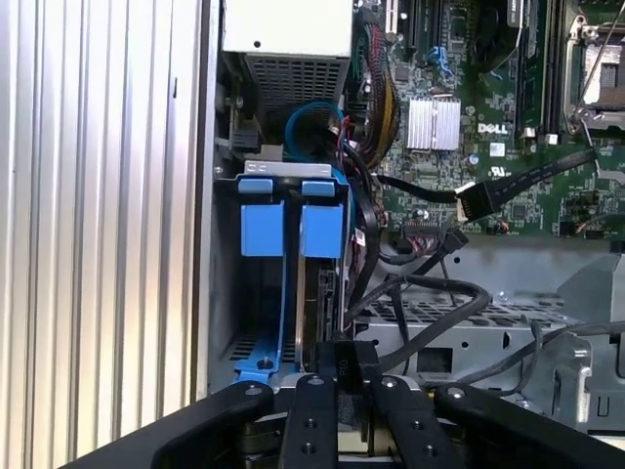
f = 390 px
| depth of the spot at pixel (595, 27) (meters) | 0.327 |
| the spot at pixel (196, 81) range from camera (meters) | 0.346 |
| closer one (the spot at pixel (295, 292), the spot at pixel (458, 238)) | spot at pixel (295, 292) |
